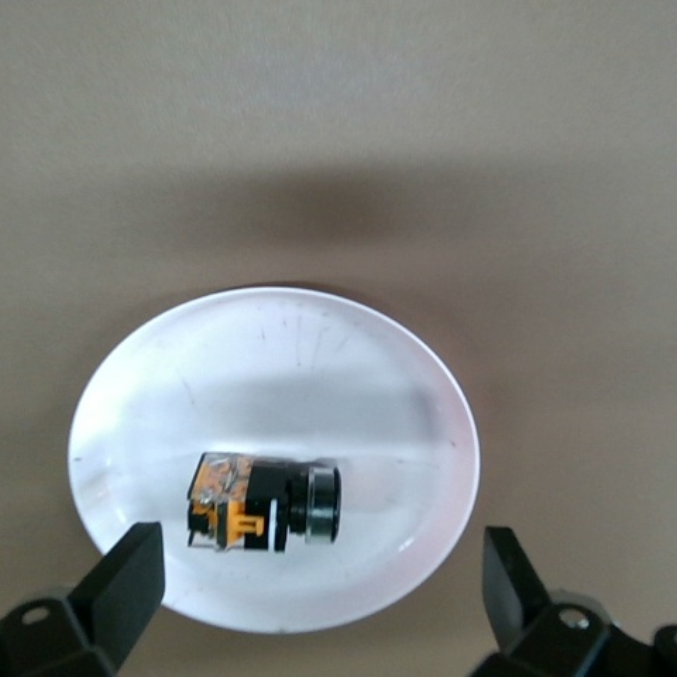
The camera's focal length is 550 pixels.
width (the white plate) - 18.4cm.
